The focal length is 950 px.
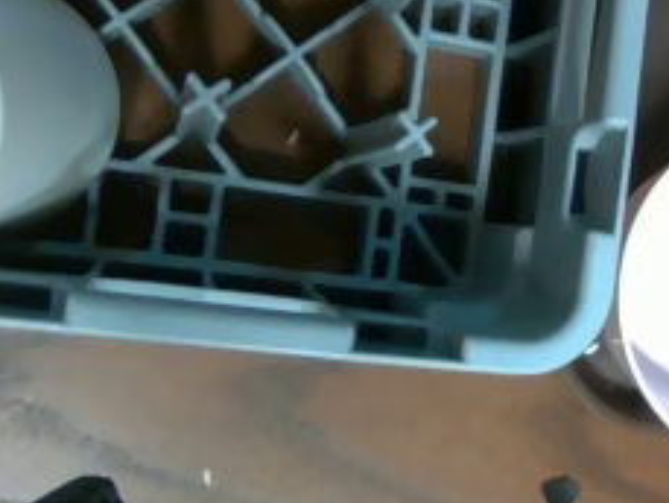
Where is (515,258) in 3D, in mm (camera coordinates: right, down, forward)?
(56, 2, 291)

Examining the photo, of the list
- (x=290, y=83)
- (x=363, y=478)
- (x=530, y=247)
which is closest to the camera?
(x=530, y=247)

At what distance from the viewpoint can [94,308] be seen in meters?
0.228

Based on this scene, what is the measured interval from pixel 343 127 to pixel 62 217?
90mm

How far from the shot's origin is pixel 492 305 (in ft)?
0.944

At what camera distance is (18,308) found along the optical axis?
0.230m

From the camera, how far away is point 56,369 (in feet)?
1.067

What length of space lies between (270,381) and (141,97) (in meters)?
0.103

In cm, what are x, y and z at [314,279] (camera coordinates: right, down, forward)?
(-0.5, 0.9, 32.1)

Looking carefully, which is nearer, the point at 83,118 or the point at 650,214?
the point at 83,118

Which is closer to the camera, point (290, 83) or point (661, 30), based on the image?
point (290, 83)

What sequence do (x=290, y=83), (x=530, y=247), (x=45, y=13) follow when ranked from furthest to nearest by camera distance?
(x=290, y=83) > (x=530, y=247) > (x=45, y=13)

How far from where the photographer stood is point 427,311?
289mm

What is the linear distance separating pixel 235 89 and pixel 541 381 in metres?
0.153

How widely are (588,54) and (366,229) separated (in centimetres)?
9.9

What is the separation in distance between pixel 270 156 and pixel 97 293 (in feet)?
0.326

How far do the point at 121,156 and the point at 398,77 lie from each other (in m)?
0.093

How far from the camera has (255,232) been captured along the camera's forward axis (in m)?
0.319

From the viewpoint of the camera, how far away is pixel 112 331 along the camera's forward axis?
22.8 centimetres

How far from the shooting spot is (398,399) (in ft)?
1.126

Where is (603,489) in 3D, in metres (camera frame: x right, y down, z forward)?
(0.103, 0.092, 0.358)

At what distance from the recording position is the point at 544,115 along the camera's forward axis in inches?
11.61

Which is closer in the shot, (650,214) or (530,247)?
(530,247)
